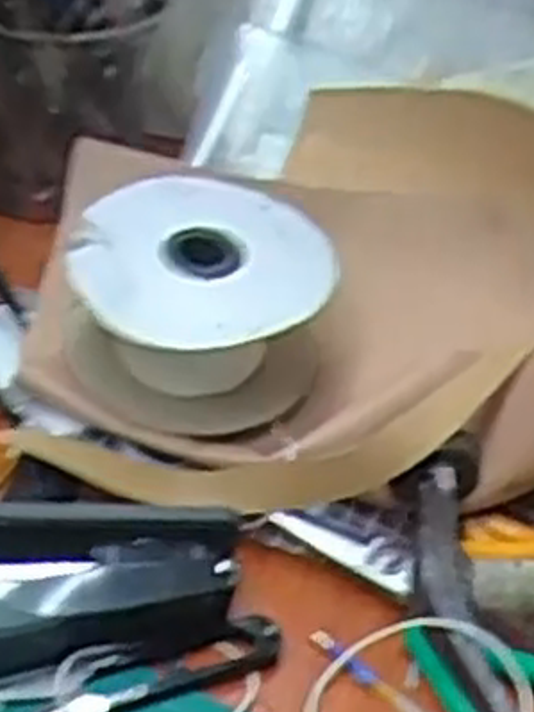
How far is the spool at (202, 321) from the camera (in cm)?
50.5
